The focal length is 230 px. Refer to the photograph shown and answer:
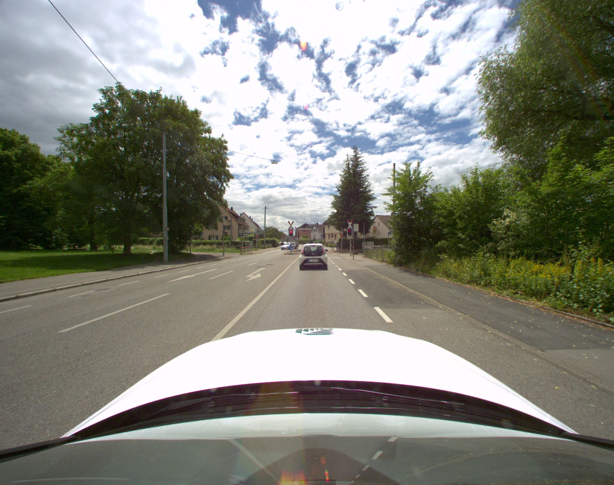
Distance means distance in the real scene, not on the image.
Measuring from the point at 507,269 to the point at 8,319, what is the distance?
39.3 ft

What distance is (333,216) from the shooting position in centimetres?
4060

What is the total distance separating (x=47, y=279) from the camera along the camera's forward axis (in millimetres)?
10283

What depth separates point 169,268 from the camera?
47.9 ft

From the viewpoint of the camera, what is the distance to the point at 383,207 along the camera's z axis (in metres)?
14.4

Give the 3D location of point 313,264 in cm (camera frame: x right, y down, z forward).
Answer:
(14, 132, 1298)

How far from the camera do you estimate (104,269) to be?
13.7 m

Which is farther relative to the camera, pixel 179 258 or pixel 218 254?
pixel 218 254

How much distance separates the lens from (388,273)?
1077 centimetres

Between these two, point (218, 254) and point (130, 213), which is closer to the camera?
point (130, 213)

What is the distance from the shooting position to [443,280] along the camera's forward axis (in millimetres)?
8194

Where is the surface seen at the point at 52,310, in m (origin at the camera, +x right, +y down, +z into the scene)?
(-6.30, 1.66, 5.59)

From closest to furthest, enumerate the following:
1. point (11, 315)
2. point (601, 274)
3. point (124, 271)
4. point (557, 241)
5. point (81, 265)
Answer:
point (601, 274), point (11, 315), point (557, 241), point (124, 271), point (81, 265)

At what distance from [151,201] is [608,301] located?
93.3 feet

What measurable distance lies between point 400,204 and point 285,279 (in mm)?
7395

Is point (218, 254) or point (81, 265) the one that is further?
point (218, 254)

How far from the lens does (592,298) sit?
13.6ft

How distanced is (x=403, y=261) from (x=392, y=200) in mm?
3342

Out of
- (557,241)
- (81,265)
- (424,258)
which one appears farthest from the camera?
(81,265)

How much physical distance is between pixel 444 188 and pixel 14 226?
1629 inches

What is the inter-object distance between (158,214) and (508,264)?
22.3 meters

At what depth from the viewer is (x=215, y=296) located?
660 cm

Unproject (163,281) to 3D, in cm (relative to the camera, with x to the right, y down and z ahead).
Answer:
(-622, 169, 966)
